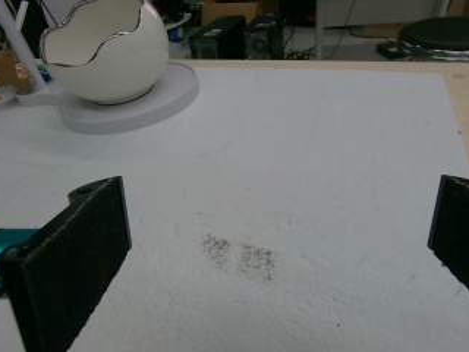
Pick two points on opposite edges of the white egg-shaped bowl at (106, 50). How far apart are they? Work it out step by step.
Real span ≈ 13.2 cm
Edges: (41, 52), (167, 52)
Apparent span = 167 − 41 = 126 px
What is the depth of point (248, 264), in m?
0.194
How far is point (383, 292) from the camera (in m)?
0.171
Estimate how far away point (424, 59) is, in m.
0.959
